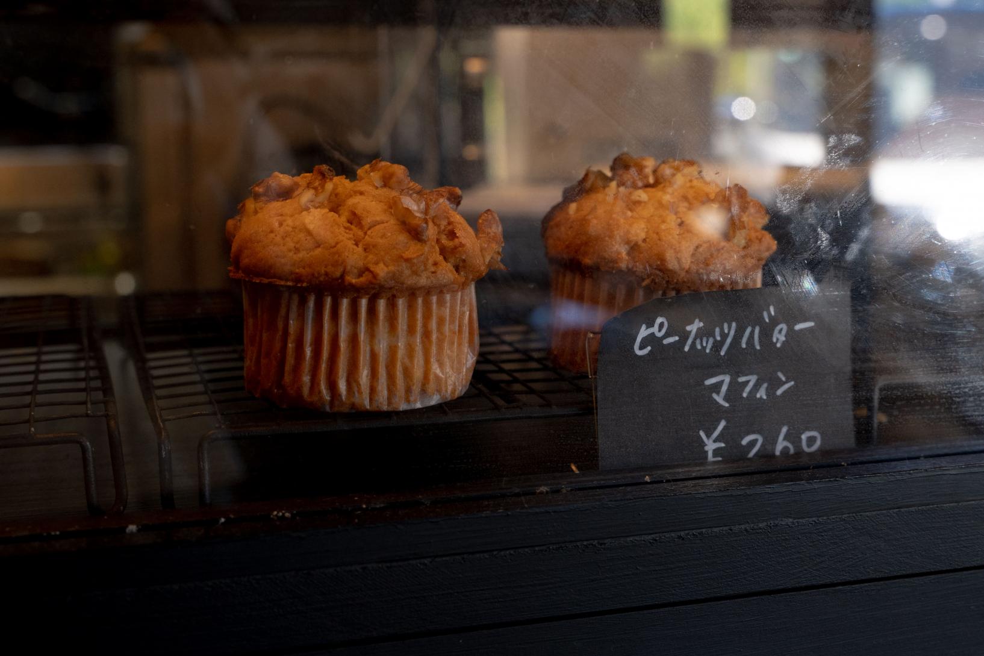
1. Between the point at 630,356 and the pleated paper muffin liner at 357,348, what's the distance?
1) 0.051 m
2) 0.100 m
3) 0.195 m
2
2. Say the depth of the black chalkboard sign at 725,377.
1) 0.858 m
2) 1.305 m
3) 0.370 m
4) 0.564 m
3
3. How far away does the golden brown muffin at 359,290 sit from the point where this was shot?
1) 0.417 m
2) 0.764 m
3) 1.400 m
1
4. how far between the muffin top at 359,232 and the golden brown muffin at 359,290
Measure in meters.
0.017 m
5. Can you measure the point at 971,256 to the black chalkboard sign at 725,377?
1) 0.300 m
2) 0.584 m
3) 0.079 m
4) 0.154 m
3
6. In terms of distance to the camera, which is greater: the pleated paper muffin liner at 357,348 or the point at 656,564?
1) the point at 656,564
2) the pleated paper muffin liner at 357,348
2
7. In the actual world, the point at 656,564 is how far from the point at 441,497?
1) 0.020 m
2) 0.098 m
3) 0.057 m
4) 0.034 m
3
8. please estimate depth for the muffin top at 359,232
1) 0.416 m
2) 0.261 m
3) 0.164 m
1
